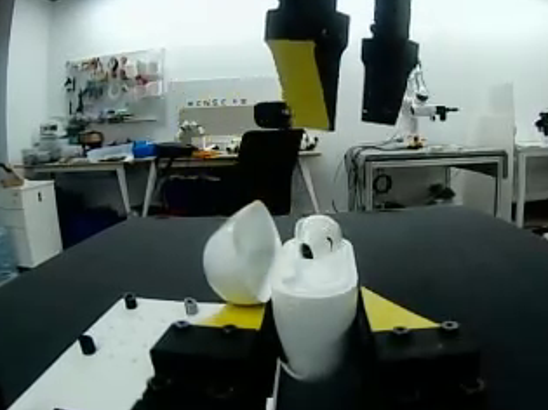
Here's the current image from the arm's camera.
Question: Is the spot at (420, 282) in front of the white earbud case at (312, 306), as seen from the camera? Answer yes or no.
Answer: No.

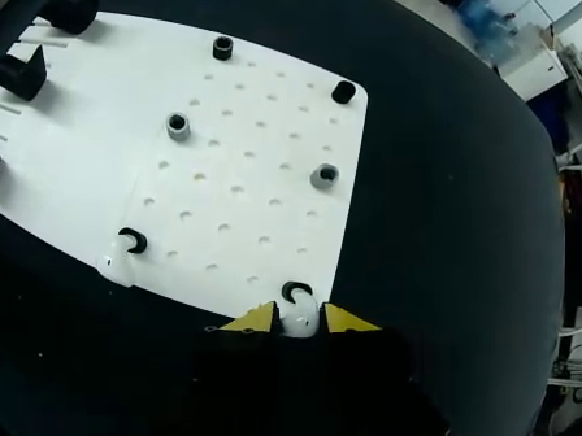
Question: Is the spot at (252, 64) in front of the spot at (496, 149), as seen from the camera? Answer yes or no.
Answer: Yes.

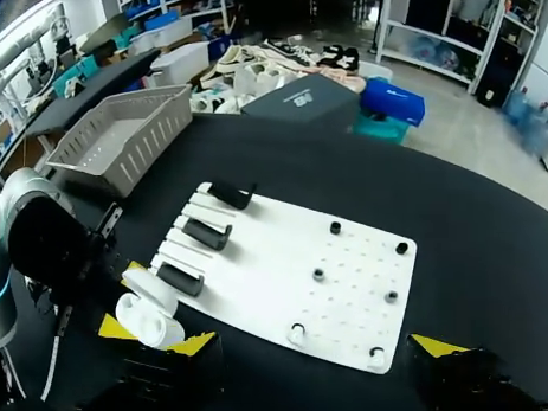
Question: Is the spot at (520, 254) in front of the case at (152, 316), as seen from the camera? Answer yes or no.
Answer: No.

